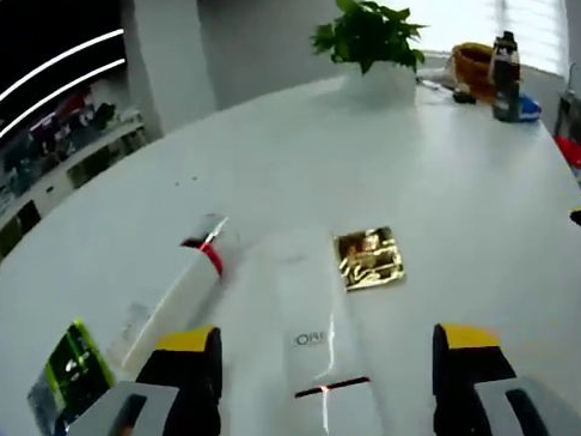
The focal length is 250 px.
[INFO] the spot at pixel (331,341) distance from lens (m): 0.155
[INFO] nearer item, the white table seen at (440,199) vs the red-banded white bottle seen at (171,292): red-banded white bottle
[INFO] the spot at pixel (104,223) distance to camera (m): 0.372
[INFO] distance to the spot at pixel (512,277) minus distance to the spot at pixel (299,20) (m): -1.867
